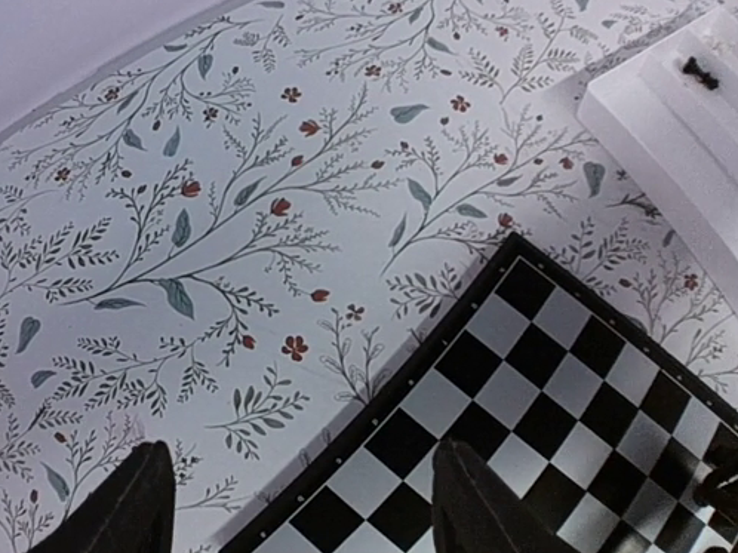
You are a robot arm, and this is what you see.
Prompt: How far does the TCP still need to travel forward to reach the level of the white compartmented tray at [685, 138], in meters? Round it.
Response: approximately 0.29 m

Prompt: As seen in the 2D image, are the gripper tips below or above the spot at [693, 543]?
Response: above

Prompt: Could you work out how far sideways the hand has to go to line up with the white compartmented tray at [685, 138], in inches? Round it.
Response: right 13 in

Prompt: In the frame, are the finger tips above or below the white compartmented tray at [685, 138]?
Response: below

